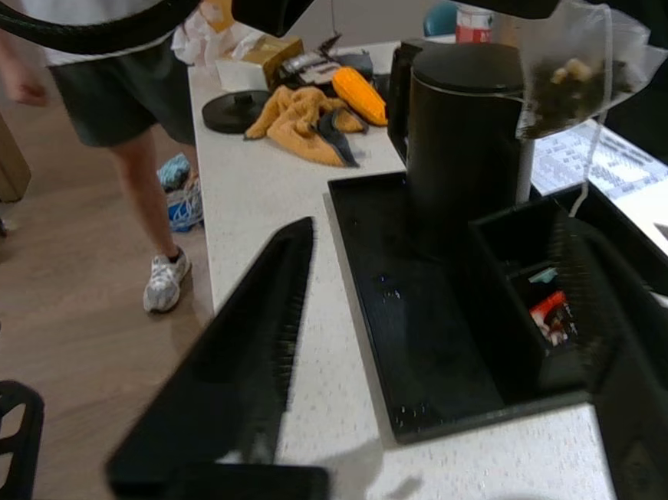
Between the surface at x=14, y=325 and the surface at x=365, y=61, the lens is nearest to the surface at x=365, y=61.
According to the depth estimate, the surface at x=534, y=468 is 0.3 m from the camera.
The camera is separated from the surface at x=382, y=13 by 2.1 m.
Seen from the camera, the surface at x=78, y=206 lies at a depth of 2.4 m.
